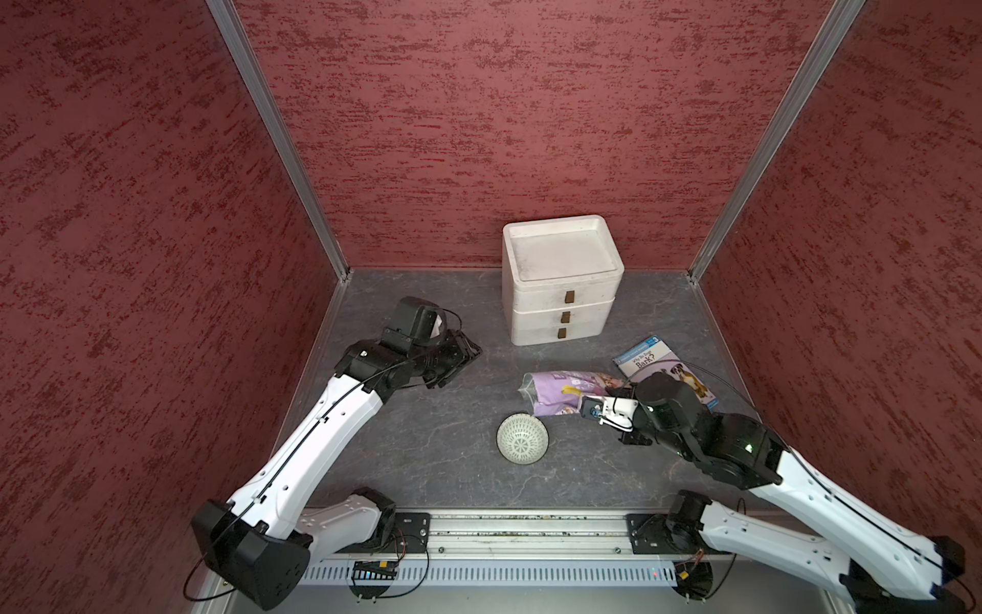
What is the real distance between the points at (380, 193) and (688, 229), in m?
0.93
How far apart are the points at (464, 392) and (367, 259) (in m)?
0.59
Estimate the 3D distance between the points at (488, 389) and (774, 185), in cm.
88.2
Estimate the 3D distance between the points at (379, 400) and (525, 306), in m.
0.50
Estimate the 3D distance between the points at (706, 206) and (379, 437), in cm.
109.2
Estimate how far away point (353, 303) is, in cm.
114.6
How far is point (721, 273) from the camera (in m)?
1.15
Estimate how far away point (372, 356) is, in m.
0.50
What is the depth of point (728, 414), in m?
0.51
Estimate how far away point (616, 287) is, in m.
0.92
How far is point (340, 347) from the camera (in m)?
1.04
